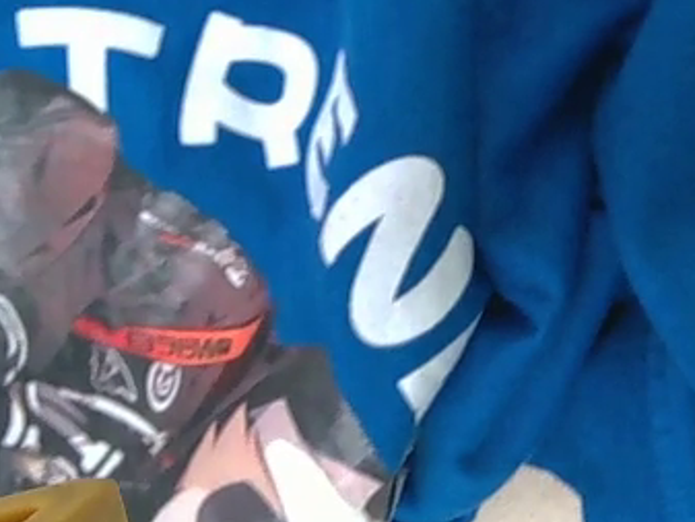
Question: distance from camera to the point at (673, 294), in inches?
Answer: 5.3 inches

Question: Could you estimate how far the point at (401, 95) is from the camera, in inches?
Answer: 5.2 inches

Question: How far off is the point at (308, 428) from whoever took this picture, in inches?
Answer: 6.0 inches

Question: Give the depth of the point at (366, 64) relative to the camera. In inches, please.
Answer: 5.2 inches

Question: Please report the distance between the lens and the point at (277, 452). In inches, please.
Answer: 6.1 inches

Question: Is distance camera to the point at (372, 312) smaller than 2.2 inches? True or false?
Answer: false

Question: I need to know if the point at (382, 440) is closer than 2 inches to the camera. True or false?
Answer: false

Question: Length of the straight line joining the point at (277, 452) and the point at (372, 312), in inches?
Answer: 1.4 inches

